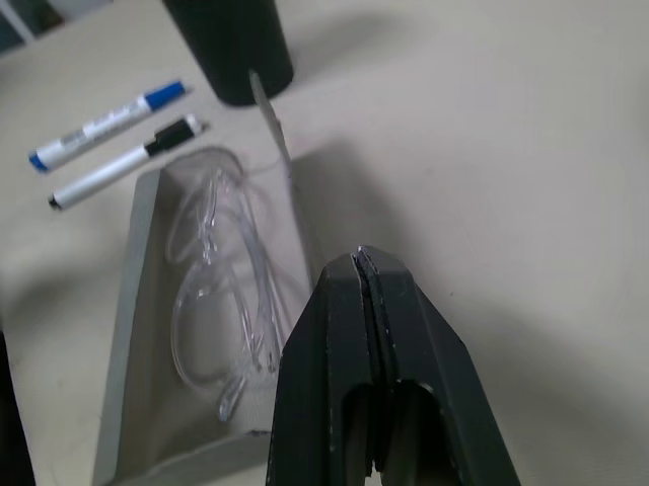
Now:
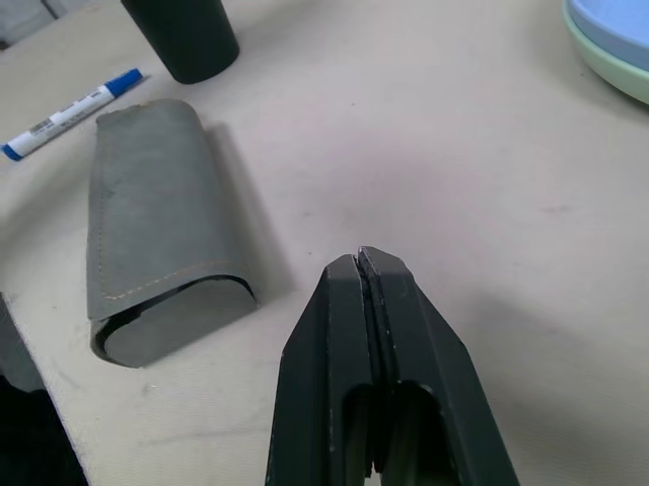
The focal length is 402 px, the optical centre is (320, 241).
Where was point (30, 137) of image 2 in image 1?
[61, 149]
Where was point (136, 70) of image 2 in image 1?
[178, 83]
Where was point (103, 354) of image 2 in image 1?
out of view
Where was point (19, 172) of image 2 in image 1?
[45, 189]
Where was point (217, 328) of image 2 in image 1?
[249, 470]
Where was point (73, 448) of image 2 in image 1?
out of view
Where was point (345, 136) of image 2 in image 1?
[421, 211]
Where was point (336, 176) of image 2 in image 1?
hidden
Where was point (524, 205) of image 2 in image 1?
out of view
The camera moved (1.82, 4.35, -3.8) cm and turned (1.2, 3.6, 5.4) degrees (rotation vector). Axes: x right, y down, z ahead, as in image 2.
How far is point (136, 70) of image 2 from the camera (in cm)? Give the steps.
Match in image 1: (178, 83)
Lens distortion: small
With the camera's turn undone = (178, 83) rotated by (-1.2, -3.6, -5.4) degrees = (136, 104)
Parallax in y = 104 - 70 = 34 px
Pixels from centre = 104 - 241 = -137 px
Depth = (focal length * move down - pixels from centre * move ahead) / parallax = (402 * 4.35 - (-137) * (-3.8)) / 34 = (1748.7 - 520.6) / 34 = 1228.1 / 34 = 36.1 cm
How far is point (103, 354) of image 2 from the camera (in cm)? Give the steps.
Match in image 1: out of view, so can't triangulate
Estimated depth: about 14.9 cm
